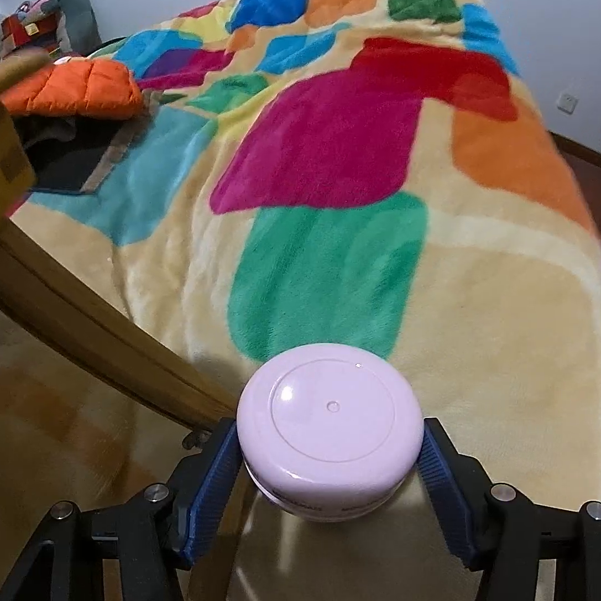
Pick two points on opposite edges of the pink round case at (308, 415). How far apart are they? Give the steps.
Real span: about 5.7 cm
Endpoints: (253, 375), (399, 483)
Span in the image = sqrt((399 - 253)^2 + (483 - 375)^2) = 182 px
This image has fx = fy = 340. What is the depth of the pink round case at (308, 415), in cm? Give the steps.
Distance = focal length * real span / span in the image = 340 * 5.7 / 182 = 10.6 cm
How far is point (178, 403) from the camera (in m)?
0.117
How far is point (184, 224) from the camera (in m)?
0.221
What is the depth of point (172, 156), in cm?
24.1
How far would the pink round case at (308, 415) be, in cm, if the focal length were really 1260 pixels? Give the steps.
Distance = focal length * real span / span in the image = 1260 * 5.7 / 182 = 39.5 cm
